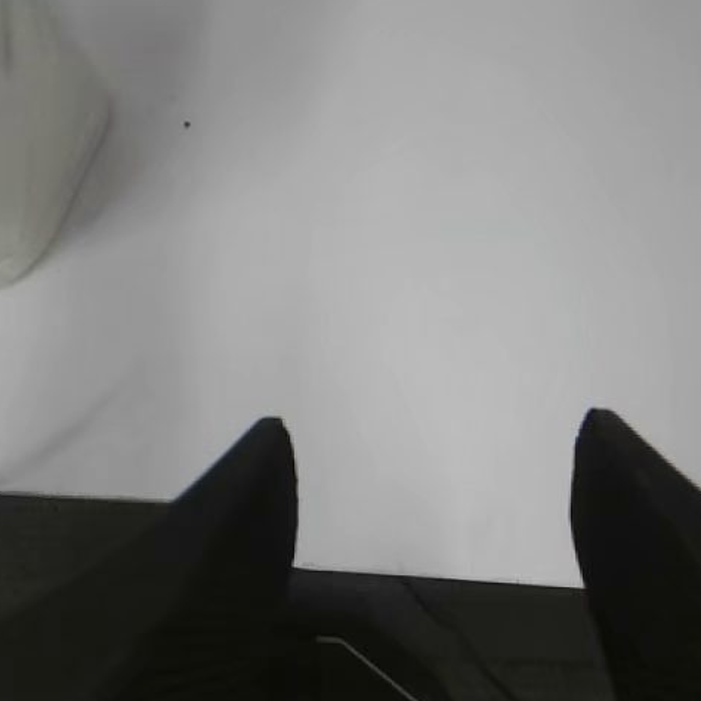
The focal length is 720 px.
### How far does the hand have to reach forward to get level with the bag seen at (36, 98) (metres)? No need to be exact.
approximately 0.23 m

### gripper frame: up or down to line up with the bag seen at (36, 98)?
up

